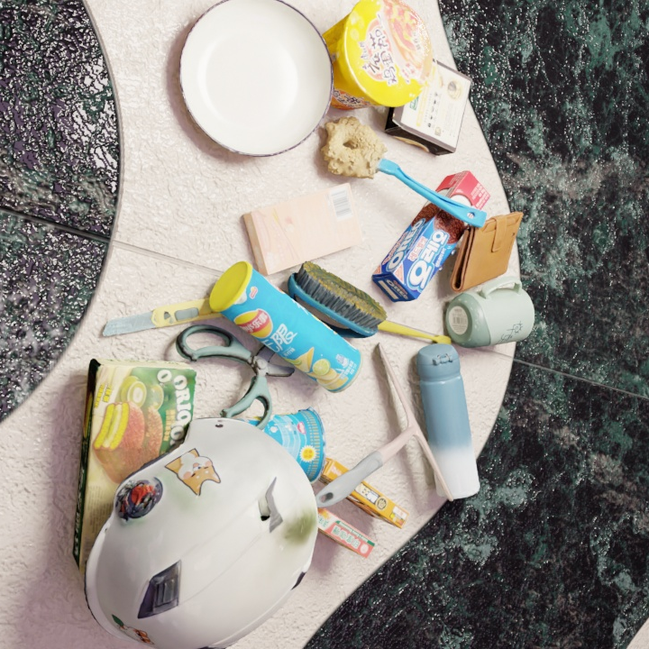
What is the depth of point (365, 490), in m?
1.098
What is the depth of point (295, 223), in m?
1.073
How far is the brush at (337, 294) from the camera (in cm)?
108.9
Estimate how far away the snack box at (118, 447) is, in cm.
94.5
